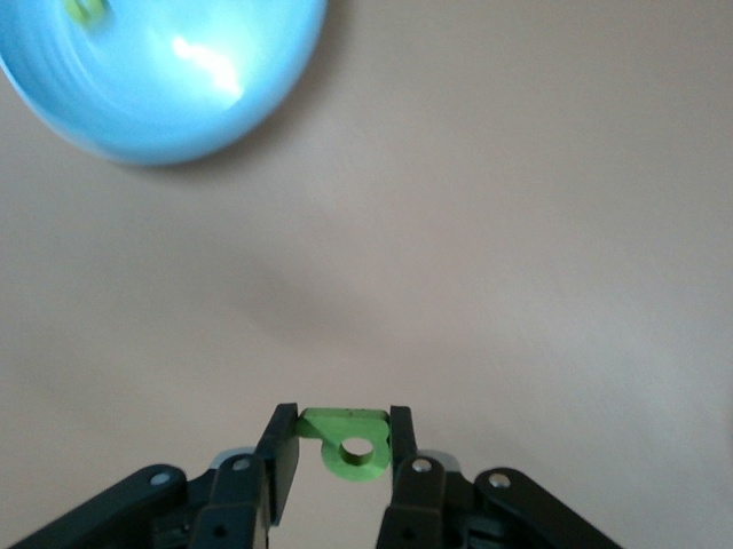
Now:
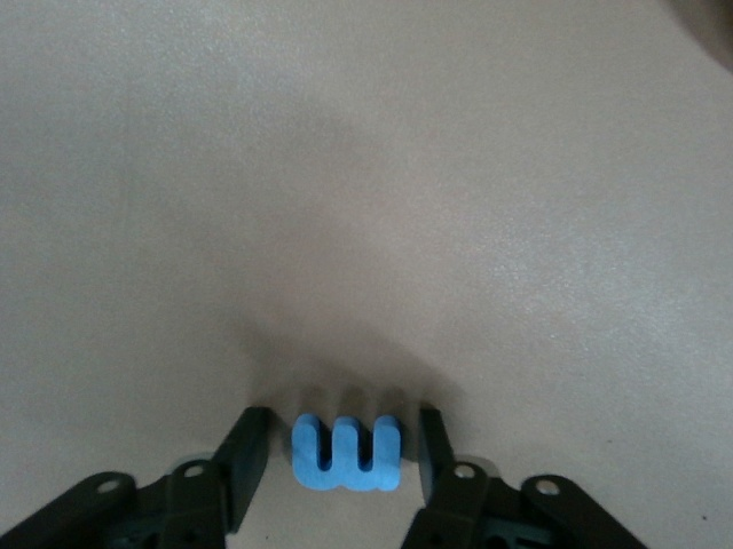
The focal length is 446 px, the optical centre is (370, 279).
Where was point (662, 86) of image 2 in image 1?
out of view
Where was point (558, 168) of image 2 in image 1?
out of view
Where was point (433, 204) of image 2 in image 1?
out of view
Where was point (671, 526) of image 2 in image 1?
out of view
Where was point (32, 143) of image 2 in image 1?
out of view
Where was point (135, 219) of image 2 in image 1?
out of view
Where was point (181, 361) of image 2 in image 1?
out of view
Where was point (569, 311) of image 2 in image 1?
out of view
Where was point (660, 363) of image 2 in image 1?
out of view
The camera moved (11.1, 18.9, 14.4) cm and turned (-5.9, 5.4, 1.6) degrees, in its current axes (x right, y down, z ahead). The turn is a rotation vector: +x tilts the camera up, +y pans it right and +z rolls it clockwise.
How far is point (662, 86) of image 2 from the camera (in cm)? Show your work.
Same point in image 1: out of view, so can't triangulate
Estimated depth ≈ 13.5 cm
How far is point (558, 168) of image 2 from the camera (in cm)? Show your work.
Same point in image 1: out of view, so can't triangulate
Estimated depth ≈ 13.9 cm
